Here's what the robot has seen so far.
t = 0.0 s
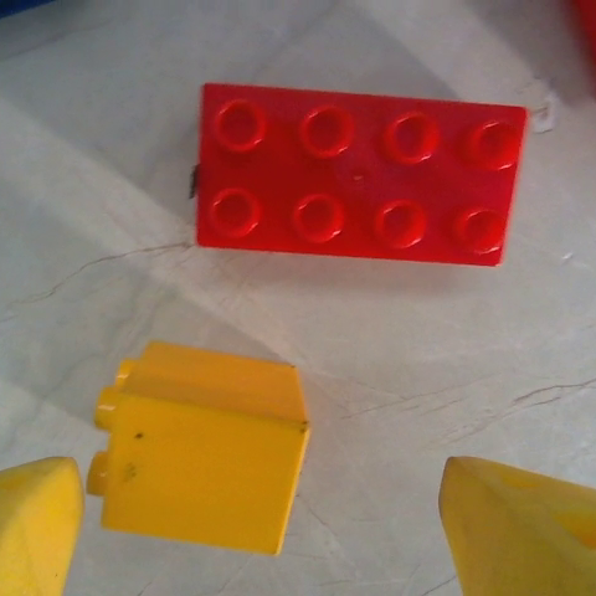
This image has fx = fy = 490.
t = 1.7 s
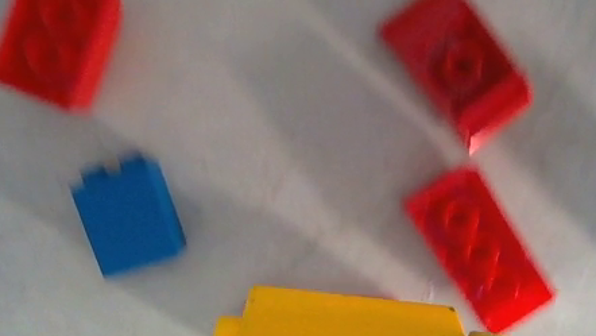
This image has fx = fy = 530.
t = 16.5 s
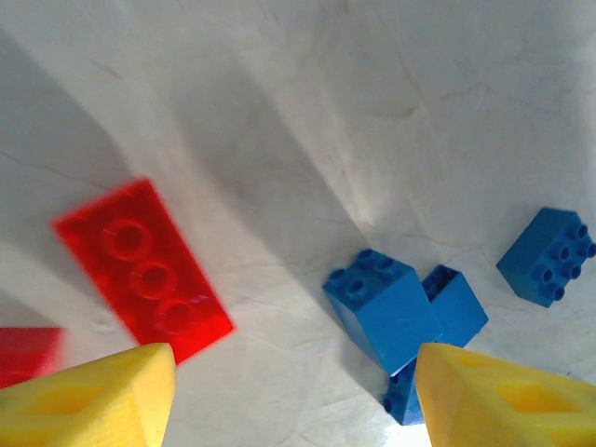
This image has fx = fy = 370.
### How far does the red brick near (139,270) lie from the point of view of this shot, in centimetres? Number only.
12.2

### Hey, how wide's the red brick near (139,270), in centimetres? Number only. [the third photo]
3.1

